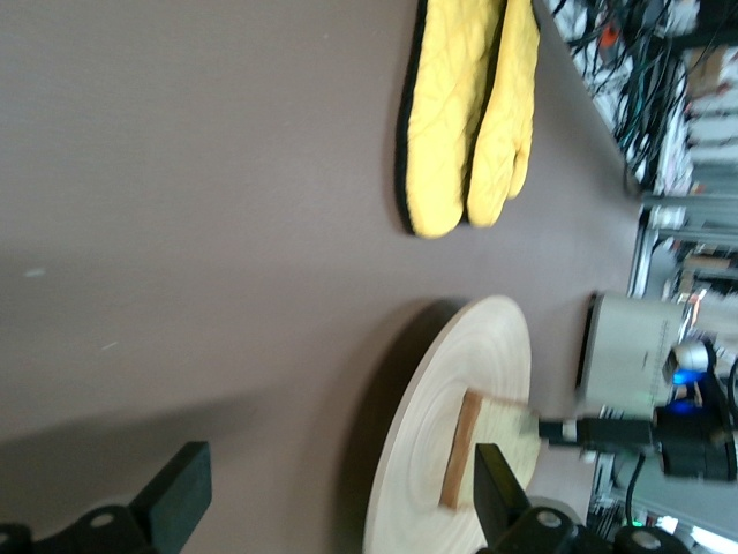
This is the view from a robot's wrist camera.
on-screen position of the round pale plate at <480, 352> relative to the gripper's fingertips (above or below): above
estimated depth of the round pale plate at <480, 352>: 43 cm
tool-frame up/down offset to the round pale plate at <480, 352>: 3 cm down
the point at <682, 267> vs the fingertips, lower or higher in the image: higher
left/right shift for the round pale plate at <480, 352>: 11 cm right
